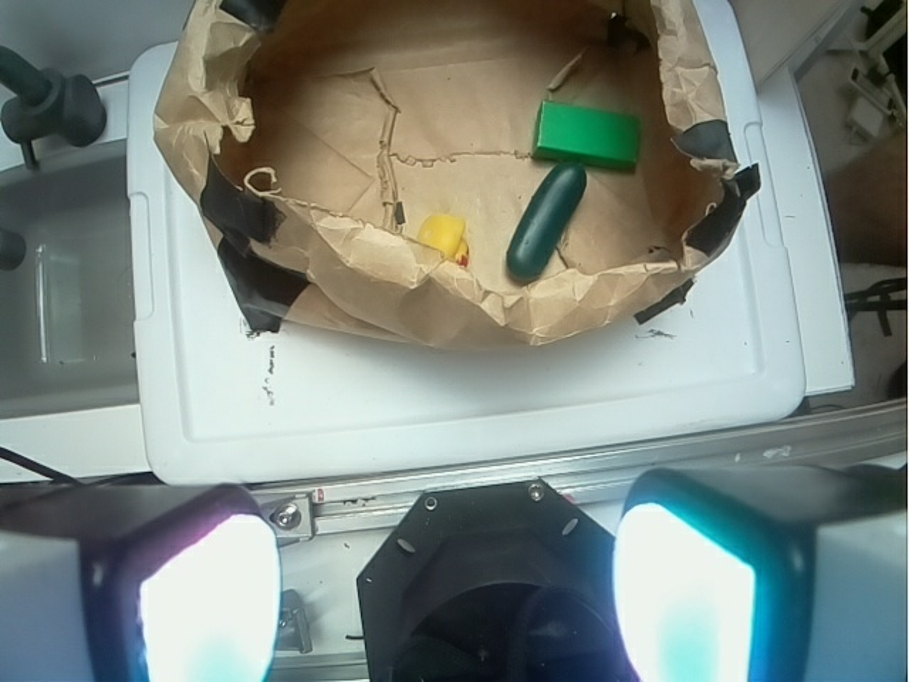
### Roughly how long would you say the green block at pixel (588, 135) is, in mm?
65 mm

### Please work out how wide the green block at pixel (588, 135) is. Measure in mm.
34 mm

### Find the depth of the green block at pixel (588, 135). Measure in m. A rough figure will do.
0.28 m

